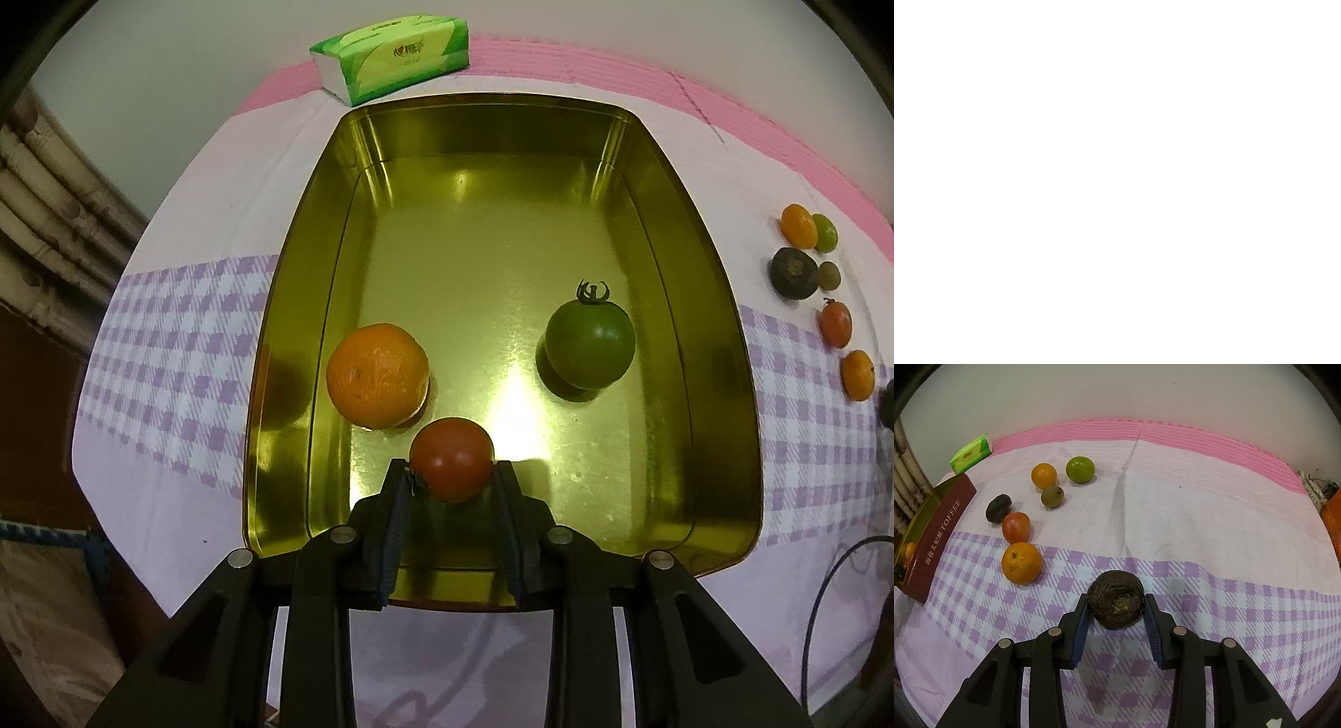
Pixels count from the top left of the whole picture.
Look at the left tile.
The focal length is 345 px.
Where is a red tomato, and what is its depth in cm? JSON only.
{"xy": [449, 466], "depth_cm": 10.7}
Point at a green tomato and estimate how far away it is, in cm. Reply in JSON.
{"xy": [589, 343], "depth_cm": 11.9}
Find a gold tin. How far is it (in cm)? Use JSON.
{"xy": [292, 314], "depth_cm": 12.7}
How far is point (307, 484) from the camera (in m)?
0.132
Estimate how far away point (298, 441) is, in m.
0.127
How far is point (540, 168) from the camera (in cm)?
18.2
